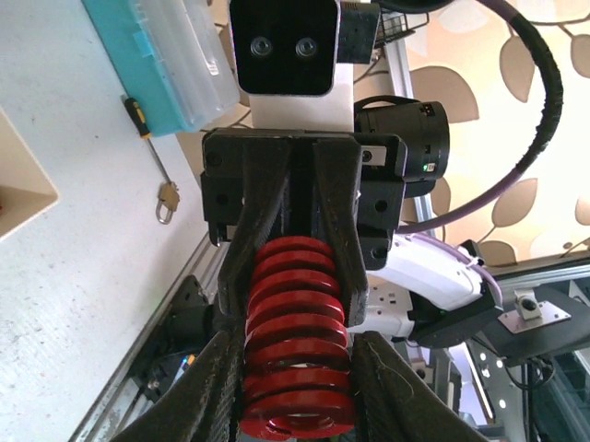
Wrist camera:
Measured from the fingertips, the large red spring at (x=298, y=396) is 1.8 centimeters away.
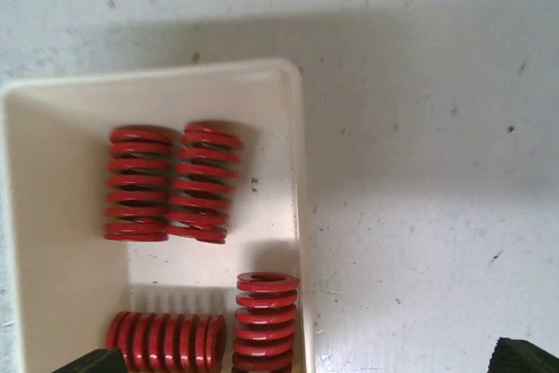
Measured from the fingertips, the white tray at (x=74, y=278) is 12.2 centimeters away.
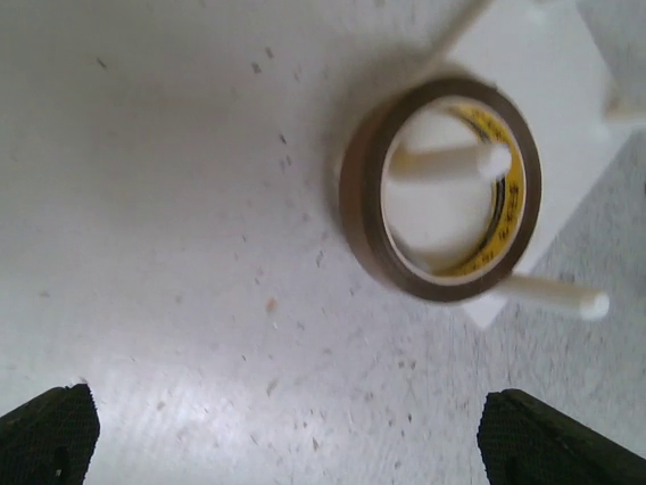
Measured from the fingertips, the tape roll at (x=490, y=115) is 16.6 centimeters away.
